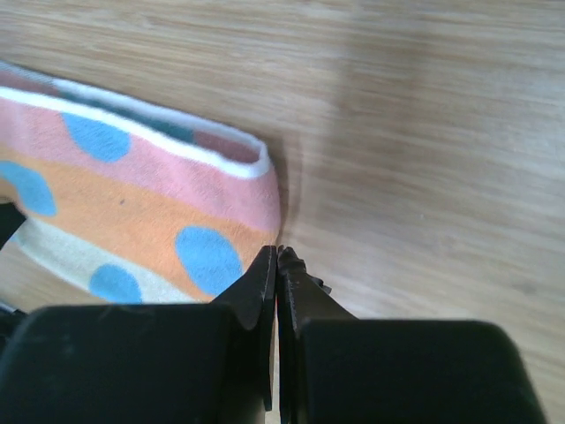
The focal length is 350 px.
Q1. I'm trying to tell which is farther from the camera, point <420, 299> or point <147, 212>. Return JSON.
A1. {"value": "point <147, 212>"}

Q2. Tell me how far into the scene point <460, 43> sits, measured from the camera. (Unit: meters) Roughly is fine. Return JSON.
A2. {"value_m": 0.11}

Q3. Quick one: how much further out is point <124, 42> than point <316, 29> in meters? Roughly is fine. Return JSON.
A3. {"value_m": 0.03}

Q4. Which one is more distant from the lens: point <1, 276> or point <31, 122>? Return JSON.
A4. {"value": "point <1, 276>"}

Q5. Using depth, how far is point <147, 212> from point <316, 29> in meters? Roughly is fine. Return JSON.
A5. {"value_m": 0.13}

